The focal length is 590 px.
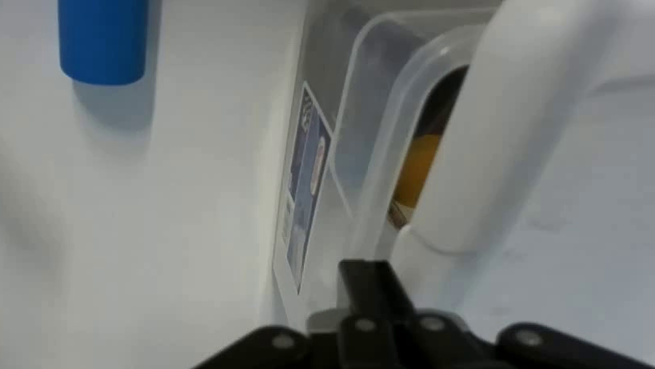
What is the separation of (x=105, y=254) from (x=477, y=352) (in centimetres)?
21.2

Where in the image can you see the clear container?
(335, 201)

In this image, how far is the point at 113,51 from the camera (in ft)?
0.654

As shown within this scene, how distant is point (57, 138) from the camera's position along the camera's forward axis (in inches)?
9.23

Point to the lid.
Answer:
[643, 177]

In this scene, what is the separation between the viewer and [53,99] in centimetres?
22.5

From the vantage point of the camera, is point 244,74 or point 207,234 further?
point 207,234

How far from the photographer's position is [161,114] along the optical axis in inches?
9.79

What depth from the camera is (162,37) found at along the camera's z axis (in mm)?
230

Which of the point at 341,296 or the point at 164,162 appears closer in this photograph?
the point at 341,296

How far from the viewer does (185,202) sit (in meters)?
0.279

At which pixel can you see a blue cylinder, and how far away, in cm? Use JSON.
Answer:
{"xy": [103, 16], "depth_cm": 19.2}

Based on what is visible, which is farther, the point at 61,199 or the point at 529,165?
the point at 61,199

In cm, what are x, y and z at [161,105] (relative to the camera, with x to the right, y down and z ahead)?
(-7.0, -3.4, 24.6)

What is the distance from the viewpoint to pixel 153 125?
0.249 meters

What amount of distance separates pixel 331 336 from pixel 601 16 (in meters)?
0.089

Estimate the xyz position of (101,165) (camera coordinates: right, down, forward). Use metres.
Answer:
(-0.099, -0.009, 0.250)

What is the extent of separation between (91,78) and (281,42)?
0.084m

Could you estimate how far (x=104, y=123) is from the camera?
24.0 centimetres

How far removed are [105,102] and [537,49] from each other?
0.168 m
